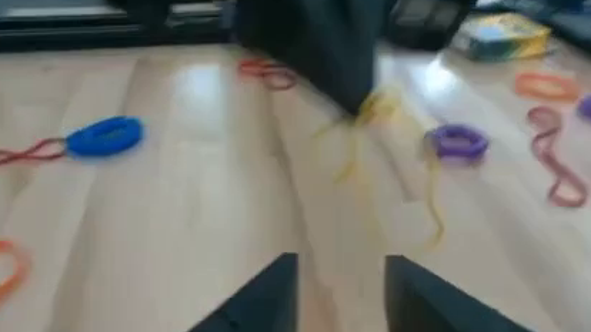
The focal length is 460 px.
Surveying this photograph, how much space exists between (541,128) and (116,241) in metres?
0.35

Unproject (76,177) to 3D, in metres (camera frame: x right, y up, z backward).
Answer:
(-0.154, -0.008, -0.329)

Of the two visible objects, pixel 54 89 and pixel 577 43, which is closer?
pixel 54 89

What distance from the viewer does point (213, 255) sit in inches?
10.44

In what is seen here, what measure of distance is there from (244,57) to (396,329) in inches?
18.49

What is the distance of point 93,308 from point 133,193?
99 millimetres

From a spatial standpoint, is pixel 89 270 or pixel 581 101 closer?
pixel 89 270

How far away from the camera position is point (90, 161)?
347 millimetres

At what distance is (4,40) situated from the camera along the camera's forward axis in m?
0.53

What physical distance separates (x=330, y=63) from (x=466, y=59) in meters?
0.41

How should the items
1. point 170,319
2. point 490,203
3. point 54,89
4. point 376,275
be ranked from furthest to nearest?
point 54,89 → point 490,203 → point 376,275 → point 170,319

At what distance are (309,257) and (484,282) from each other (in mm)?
98

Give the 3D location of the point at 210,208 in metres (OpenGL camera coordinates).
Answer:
(-0.055, -0.028, -0.301)

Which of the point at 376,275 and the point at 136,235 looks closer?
the point at 376,275

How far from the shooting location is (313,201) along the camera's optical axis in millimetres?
307

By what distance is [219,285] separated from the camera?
9.66 inches

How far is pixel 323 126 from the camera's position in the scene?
396 mm

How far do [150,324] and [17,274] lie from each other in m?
0.09

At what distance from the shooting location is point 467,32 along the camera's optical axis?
1.765ft

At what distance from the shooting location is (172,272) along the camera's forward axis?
0.25 metres

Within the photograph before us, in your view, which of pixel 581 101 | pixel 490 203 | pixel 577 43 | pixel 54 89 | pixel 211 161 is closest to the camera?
pixel 490 203

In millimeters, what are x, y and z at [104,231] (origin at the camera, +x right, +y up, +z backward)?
(-116, -40, -281)

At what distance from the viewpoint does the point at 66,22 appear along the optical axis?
57.1 centimetres
